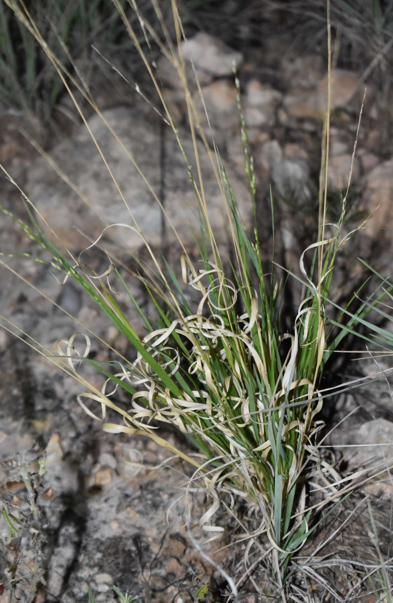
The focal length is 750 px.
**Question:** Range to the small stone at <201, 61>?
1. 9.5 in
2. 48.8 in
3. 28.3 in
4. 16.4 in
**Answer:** 2. 48.8 in

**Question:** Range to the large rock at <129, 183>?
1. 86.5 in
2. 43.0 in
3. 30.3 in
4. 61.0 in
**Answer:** 2. 43.0 in

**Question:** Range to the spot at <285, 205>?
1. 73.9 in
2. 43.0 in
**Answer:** 2. 43.0 in

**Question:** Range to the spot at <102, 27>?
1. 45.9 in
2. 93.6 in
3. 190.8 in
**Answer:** 1. 45.9 in

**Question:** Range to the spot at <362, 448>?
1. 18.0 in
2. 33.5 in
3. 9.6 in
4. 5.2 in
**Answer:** 2. 33.5 in

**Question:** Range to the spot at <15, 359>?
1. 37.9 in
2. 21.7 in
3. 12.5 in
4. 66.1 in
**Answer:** 1. 37.9 in

